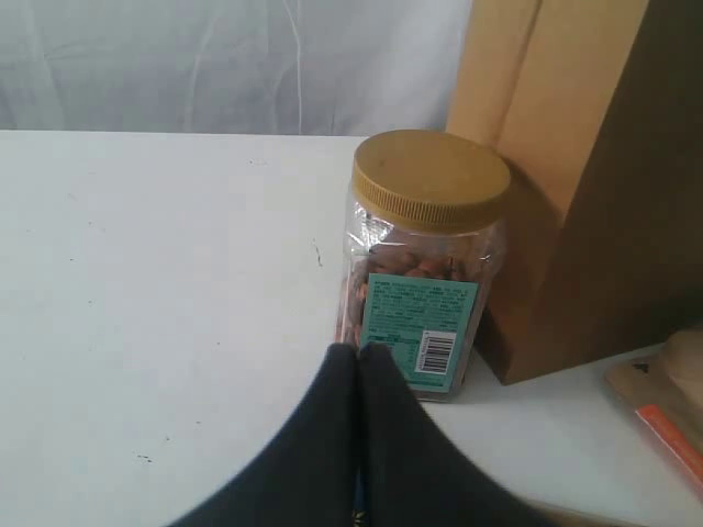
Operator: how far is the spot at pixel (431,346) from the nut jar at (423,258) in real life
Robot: I'd say 6.9 centimeters.
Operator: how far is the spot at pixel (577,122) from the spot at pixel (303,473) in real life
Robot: I'd say 25.7 centimeters.
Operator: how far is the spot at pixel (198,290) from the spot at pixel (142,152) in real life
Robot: I'd say 27.7 centimeters.
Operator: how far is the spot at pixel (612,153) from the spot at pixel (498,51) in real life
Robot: I'd say 9.9 centimeters.
